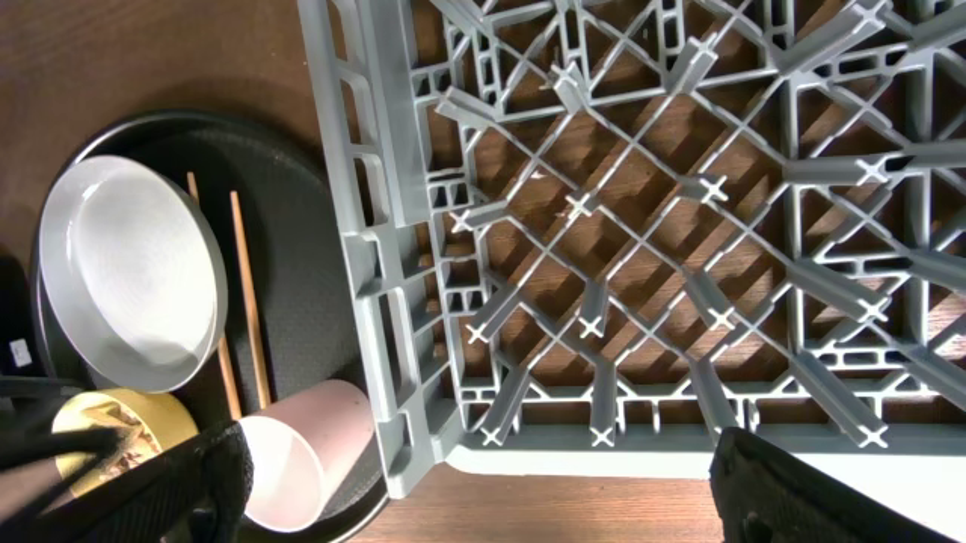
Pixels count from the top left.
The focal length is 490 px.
- TCP lateral offset to the grey dishwasher rack near (378, 302): 5.1 cm to the left
